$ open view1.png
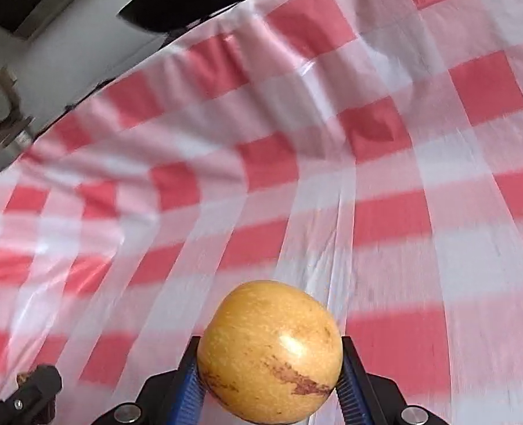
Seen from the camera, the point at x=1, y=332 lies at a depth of 30.6 centimeters.
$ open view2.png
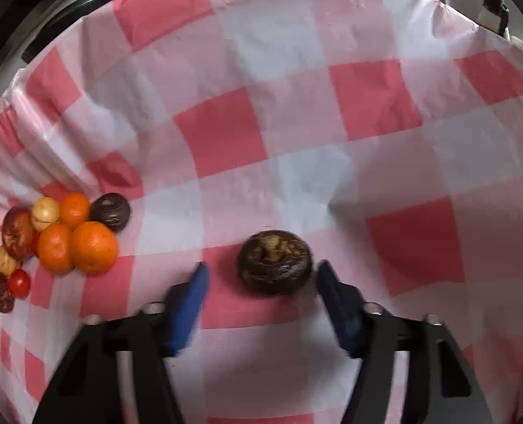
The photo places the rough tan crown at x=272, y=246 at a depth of 11.1 centimeters.
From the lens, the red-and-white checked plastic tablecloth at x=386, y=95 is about 11.5 centimeters away.
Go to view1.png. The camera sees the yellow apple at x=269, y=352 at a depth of 9.0 centimeters.
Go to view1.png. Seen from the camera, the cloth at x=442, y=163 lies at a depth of 26.1 centimeters.
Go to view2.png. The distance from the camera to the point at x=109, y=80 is 10.1 centimeters.
